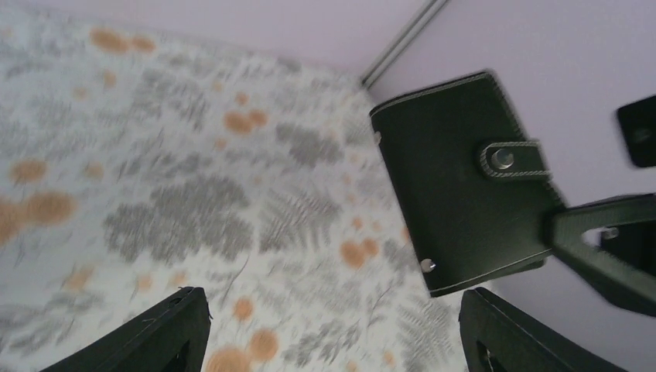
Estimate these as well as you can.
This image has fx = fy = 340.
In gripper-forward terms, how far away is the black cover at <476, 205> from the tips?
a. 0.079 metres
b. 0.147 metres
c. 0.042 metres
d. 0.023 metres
a. 0.079 metres
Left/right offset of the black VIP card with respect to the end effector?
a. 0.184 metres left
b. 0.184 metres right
b. 0.184 metres right
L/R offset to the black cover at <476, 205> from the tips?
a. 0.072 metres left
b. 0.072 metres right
b. 0.072 metres right
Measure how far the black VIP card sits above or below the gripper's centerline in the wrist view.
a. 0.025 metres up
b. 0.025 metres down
a. 0.025 metres up
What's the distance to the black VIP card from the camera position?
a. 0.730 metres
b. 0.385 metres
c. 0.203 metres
c. 0.203 metres
